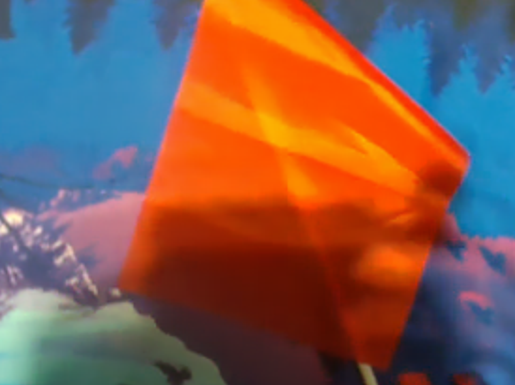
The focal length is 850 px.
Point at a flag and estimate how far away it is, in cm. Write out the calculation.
Location: (311, 168)
Edge pixels: (249, 323), (339, 34)
Apparent size = sqrt((339 - 249)**2 + (323 - 34)**2) = 303 px
Physical size ~ 14.7 cm
Distance = focal length * physical size / apparent size = 850 * 14.7 / 303 = 41.2 cm
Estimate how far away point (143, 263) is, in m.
0.409
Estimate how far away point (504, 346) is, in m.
0.435
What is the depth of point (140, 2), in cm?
39.0
